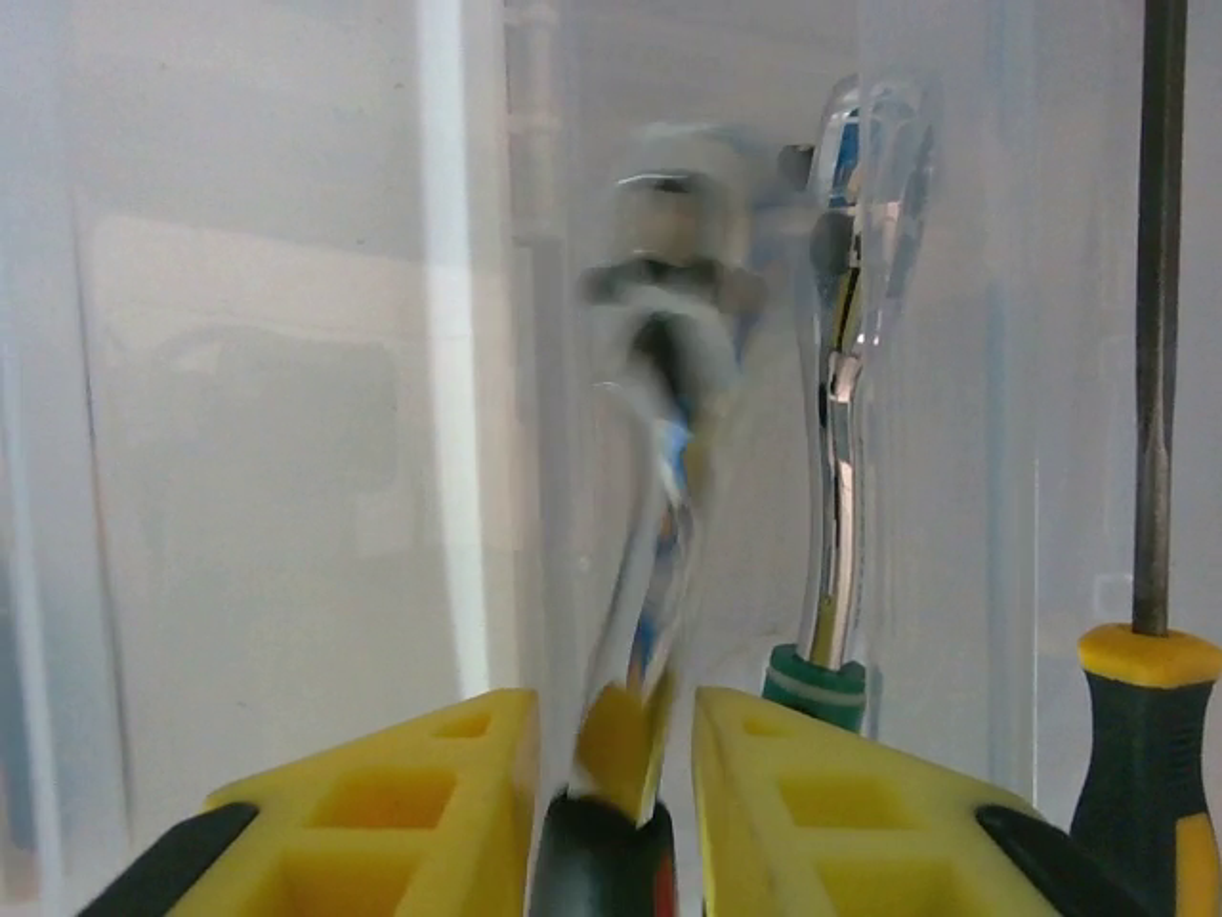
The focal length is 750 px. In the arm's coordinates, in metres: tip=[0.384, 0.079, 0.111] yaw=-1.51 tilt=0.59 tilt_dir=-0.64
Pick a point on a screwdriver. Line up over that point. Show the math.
Screwdriver: pixel (1142, 822)
Going straight down, the gripper lands at: (464, 592)
Offset right in the image ≈ 0.059 m
Offset up in the image ≈ -0.011 m
Image right, in the arm's axes = (cos(yaw), sin(yaw)) = (cos(-1.51), sin(-1.51)) = (0.061, -0.998)
Image up, in the arm's axes = (-sin(yaw), cos(yaw)) = (0.998, 0.061)
Move = offset right · image right + offset up · image up = 0.059 · (0.061, -0.998) + (-0.011) · (0.998, 0.061) = (-0.007, -0.060) m
Goal = tip + move = (0.384, 0.079) + (-0.007, -0.060) = (0.377, 0.019) m
Length of the move = √((-0.007)² + (-0.060)²) = 0.060 m
Lined up before moving (within 0.02 m)? 0.060 ≥ 0.02, so no
